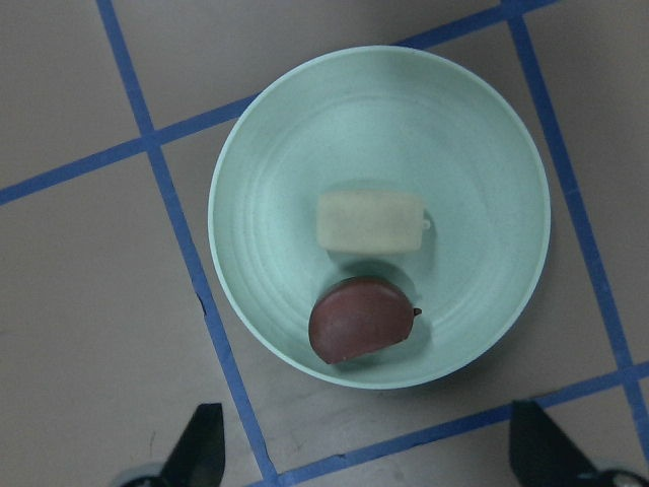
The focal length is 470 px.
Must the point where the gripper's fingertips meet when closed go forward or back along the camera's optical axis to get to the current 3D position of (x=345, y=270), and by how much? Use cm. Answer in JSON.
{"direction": "forward", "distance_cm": 11.5}

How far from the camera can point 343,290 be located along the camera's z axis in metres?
0.252

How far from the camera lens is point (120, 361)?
11.28 inches

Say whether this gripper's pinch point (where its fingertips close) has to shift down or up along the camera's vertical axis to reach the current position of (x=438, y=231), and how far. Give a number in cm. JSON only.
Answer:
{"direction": "up", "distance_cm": 6.5}

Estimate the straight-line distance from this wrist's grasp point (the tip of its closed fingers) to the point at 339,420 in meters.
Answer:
0.128

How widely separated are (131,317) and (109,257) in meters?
0.039

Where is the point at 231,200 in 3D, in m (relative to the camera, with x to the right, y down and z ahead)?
(-0.055, -0.024, 0.267)

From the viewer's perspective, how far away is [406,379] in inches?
10.56

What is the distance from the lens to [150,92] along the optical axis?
0.279 meters

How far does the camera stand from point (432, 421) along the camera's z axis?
0.278 m

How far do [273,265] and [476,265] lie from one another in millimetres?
118

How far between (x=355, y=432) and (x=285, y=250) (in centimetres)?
11.7

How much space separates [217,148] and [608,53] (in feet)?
0.762

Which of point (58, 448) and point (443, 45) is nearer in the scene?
point (443, 45)

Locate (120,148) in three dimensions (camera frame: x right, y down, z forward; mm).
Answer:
(-125, -56, 281)

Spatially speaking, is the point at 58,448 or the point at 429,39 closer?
the point at 429,39

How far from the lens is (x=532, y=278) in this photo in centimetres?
25.6

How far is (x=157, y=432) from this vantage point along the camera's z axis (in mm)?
287

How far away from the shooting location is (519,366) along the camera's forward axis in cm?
27.5

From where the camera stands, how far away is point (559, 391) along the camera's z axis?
0.275 m

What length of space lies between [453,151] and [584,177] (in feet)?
0.256

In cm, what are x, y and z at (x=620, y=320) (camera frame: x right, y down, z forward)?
(16.9, 4.5, 27.2)

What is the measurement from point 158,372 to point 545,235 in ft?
0.777

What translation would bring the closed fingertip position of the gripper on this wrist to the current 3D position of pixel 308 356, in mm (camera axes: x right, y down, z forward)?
(-24, 8, 113)
